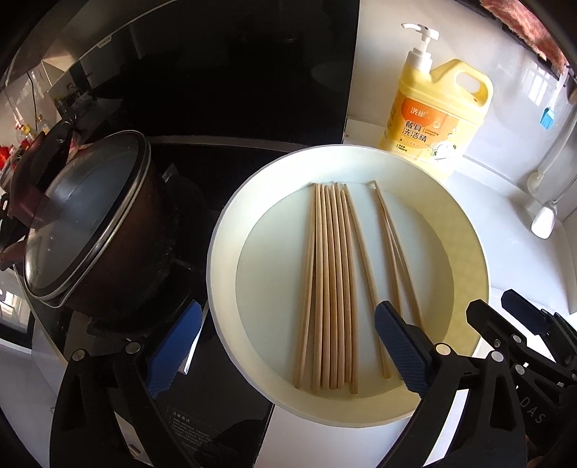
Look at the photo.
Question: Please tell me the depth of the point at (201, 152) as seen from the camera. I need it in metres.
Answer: 0.365 metres

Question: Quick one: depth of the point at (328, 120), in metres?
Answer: 0.289 metres

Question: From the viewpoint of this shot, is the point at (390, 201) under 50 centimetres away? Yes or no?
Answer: yes

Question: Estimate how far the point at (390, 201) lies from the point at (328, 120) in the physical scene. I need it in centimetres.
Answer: 14.9 centimetres

